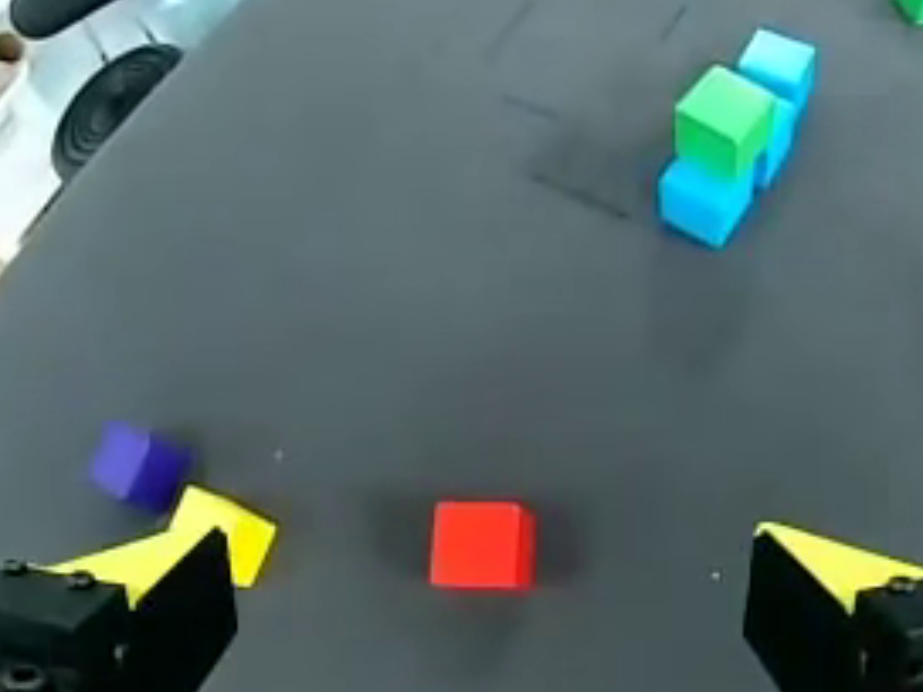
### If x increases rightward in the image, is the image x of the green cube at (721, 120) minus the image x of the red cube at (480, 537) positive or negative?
Positive

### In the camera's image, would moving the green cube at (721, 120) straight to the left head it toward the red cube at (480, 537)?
Yes

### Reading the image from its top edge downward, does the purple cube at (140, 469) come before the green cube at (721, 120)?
No

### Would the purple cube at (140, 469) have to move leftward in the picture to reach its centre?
No

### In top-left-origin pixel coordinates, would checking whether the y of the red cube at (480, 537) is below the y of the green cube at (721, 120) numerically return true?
No

